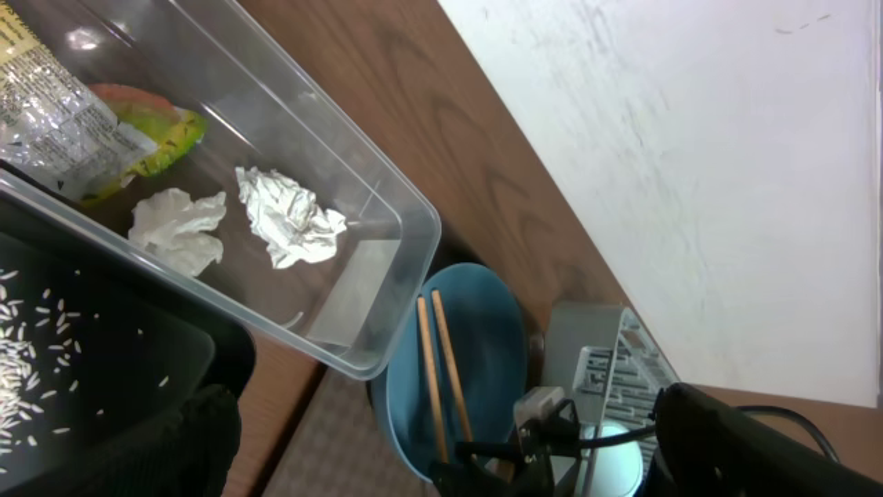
To face the wooden chopstick at <436, 416> head-on, the hand should translate 0.8 cm to the left and 25.7 cm down.
Seen from the camera, the wooden chopstick at <436, 416> lies at a depth of 42.6 cm.
